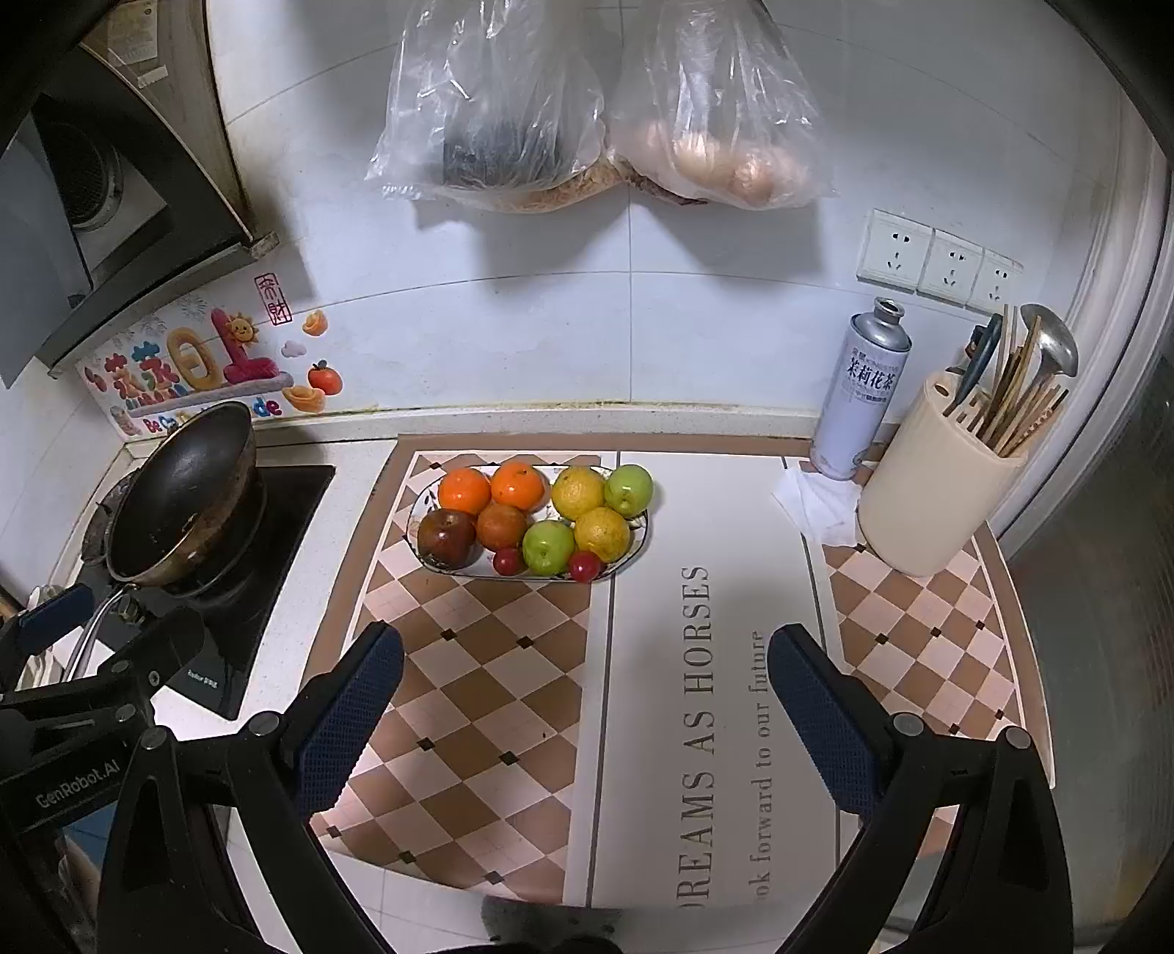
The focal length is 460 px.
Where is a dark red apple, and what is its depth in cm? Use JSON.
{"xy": [446, 538], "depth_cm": 45.2}
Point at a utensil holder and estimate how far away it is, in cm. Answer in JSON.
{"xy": [932, 499], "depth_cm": 37.1}
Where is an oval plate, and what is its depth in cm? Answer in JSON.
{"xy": [636, 540], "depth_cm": 48.8}
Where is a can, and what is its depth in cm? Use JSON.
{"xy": [862, 389], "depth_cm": 44.0}
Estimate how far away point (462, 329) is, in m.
0.52
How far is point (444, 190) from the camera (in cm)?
28.3
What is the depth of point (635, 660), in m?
0.42
